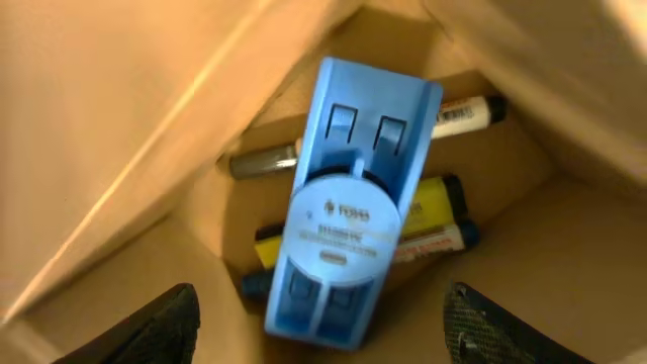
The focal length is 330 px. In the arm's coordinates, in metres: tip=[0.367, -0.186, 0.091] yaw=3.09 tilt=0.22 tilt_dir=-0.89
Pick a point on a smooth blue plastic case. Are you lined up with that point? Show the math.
Smooth blue plastic case: at (349, 233)
Where the gripper would land: (340, 223)
Error right in the picture ≈ 0.004 m
Error up in the picture ≈ -0.005 m
Picture right, in the arm's axes = (cos(yaw), sin(yaw)) = (cos(3.09), sin(3.09)) = (-0.999, 0.052)
Picture up, in the arm's axes = (-sin(yaw), cos(yaw)) = (-0.052, -0.999)
Move = error right × picture right + error up × picture up = 0.004 × (-0.999, 0.052) + (-0.005) × (-0.052, -0.999) = (-0.004, 0.005) m
New position = tip + move = (0.367, -0.186) + (-0.004, 0.005) = (0.363, -0.181) m
Length of the move = √((-0.004)² + 0.005²) = 0.006 m
Lined up (within 0.02 m)? 0.006 < 0.02, so yes
